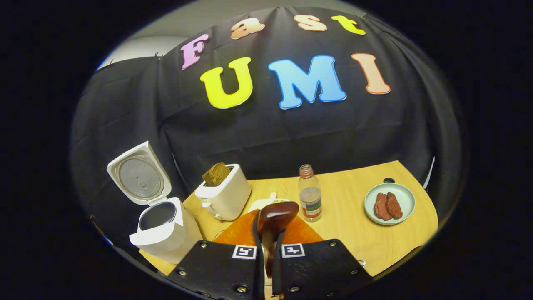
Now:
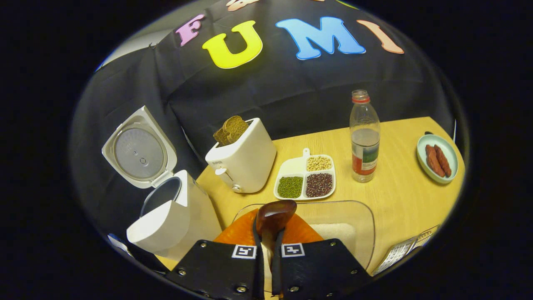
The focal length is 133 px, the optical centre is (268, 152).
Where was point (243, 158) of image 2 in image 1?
[224, 198]
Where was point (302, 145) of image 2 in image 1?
[272, 188]
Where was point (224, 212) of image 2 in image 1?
[206, 232]
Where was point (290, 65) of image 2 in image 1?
[273, 112]
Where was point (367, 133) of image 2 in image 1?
[311, 192]
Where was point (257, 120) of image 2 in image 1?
[237, 166]
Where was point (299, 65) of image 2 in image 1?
[280, 114]
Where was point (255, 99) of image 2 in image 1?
[239, 141]
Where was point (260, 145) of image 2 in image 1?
[237, 187]
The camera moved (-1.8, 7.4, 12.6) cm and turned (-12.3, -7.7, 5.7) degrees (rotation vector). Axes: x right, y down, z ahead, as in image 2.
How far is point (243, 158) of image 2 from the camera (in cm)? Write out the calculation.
In image 1: (224, 198)
Lens distortion: too large to triangulate
Depth ≈ 31.7 cm
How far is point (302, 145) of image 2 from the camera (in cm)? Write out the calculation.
In image 1: (272, 188)
Lens distortion: too large to triangulate
Depth ≈ 49.9 cm
